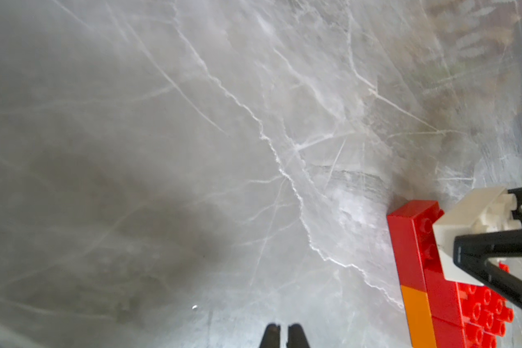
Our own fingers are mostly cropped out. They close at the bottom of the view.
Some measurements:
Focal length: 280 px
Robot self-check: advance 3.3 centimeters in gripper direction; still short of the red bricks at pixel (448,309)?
yes
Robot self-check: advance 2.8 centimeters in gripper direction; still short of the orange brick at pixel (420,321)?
yes
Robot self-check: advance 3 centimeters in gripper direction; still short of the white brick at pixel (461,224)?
yes
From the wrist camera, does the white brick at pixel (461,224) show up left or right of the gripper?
right
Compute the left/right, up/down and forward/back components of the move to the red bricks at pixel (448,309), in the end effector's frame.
right 10.3 centimeters, down 5.3 centimeters and forward 5.9 centimeters
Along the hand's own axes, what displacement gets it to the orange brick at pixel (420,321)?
right 9.5 centimeters, down 7.5 centimeters and forward 6.8 centimeters
